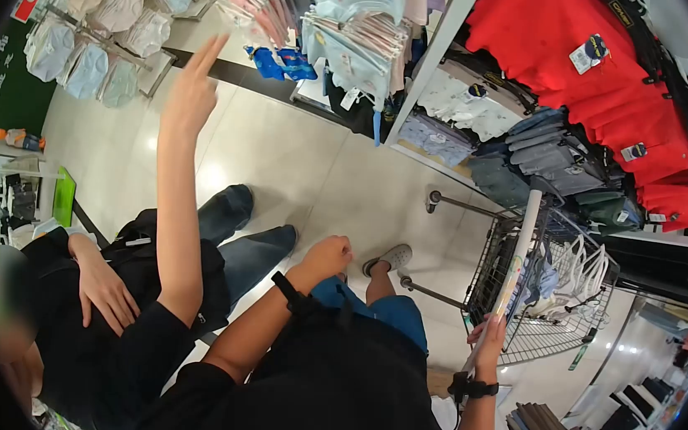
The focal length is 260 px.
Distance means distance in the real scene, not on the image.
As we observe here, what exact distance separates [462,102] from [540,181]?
30.9 centimetres

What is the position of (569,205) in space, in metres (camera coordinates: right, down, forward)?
(1.054, -0.027, 0.845)

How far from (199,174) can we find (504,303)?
1675 mm

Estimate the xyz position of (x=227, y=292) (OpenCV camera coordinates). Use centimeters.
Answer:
(-30.3, 20.4, 59.4)

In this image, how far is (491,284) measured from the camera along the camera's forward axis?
2.464 feet

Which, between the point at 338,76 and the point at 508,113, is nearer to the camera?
the point at 508,113

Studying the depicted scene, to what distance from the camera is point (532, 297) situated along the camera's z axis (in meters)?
0.765

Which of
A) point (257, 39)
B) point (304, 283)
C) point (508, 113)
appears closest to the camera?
point (304, 283)

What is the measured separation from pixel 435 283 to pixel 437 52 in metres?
1.159

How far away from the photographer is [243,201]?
1.220m

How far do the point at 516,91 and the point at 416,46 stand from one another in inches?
15.67

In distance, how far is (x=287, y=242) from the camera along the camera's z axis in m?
1.172

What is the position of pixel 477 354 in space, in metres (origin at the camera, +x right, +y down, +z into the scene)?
(0.262, 0.283, 0.403)

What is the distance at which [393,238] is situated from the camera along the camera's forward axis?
4.340ft

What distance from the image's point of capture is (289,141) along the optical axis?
1.374 meters

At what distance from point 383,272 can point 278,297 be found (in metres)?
0.892

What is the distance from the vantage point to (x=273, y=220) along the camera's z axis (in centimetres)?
138.8

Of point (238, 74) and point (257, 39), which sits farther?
point (238, 74)

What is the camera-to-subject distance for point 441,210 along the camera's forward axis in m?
1.324

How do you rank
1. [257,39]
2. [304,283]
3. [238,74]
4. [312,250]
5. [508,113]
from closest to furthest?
1. [304,283]
2. [312,250]
3. [508,113]
4. [257,39]
5. [238,74]

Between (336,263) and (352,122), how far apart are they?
2.595 feet

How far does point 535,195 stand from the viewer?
406 millimetres

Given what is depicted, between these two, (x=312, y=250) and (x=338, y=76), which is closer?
(x=312, y=250)
